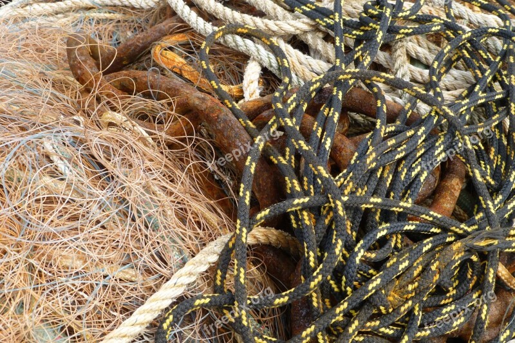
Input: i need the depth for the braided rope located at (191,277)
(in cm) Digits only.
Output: 72.0
